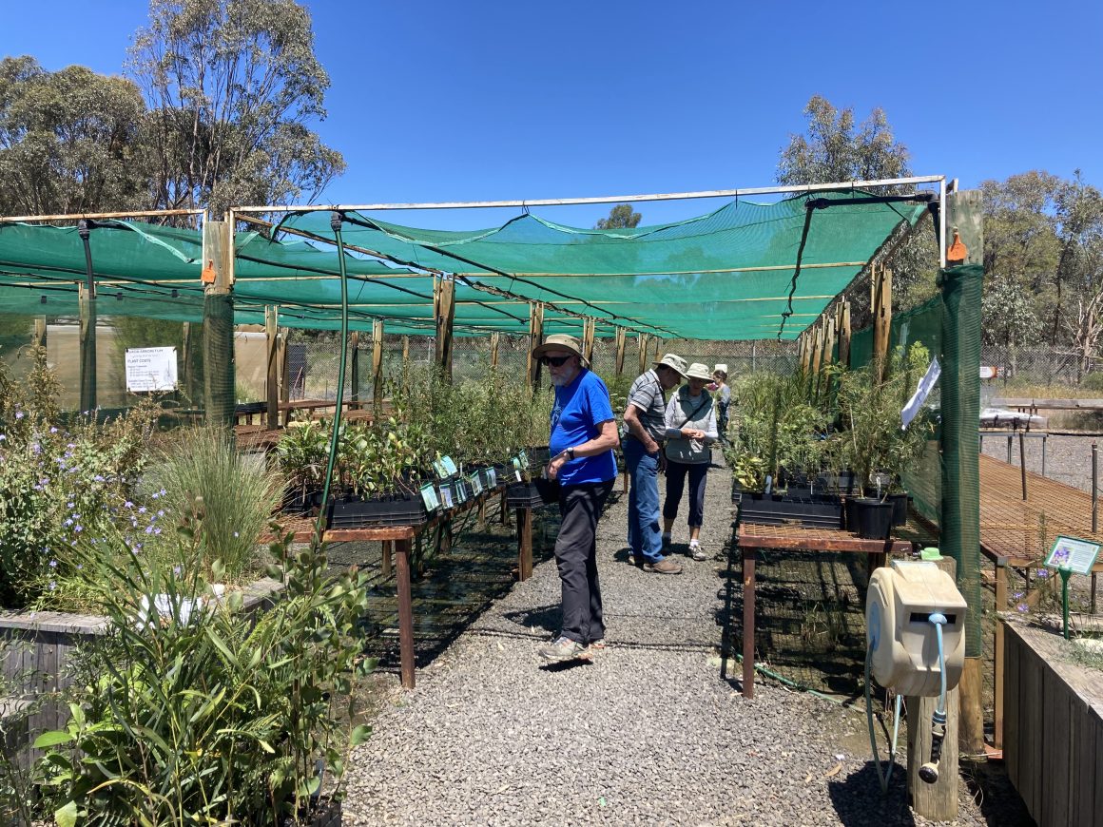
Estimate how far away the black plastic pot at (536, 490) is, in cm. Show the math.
Edge pixels: (506, 499), (559, 488)
Real size ≈ 36.4 cm
Size in pixels = √((559 − 506)² + (499 − 488)²) = 54 px
Focal length ≈ 720 px
Distance from the camera = focal length × real size / size in pixels = 720 × 36.4 / 54 = 485.3 cm
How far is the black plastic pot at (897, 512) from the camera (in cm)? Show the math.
Edge pixels: (897, 493), (897, 526)
Real size ≈ 16.2 cm
Size in pixels = 526 − 493 = 33 px
Distance from the camera = focal length × real size / size in pixels = 720 × 16.2 / 33 = 353.5 cm
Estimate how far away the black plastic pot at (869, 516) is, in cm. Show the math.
Edge pixels: (847, 518), (892, 518)
Real size ≈ 20.7 cm
Size in pixels = 892 − 847 = 45 px
Distance from the camera = focal length × real size / size in pixels = 720 × 20.7 / 45 = 331.2 cm
